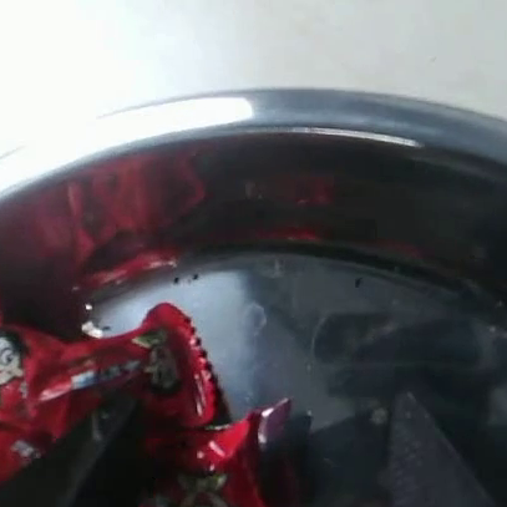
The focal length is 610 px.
Question: tell me up or down in the wrist image to point at the bowl near [251, 120]
Answer: up

Question: By how much should the gripper move forward to bring its tips level with the bowl near [251, 120], in centimeters? Number only.
Answer: 0.8

Question: Give the horizontal offset in the image from the fingertips to the bowl near [251, 120]. I need it in centimeters. Number only. Count left as positive.
Answer: 0.3

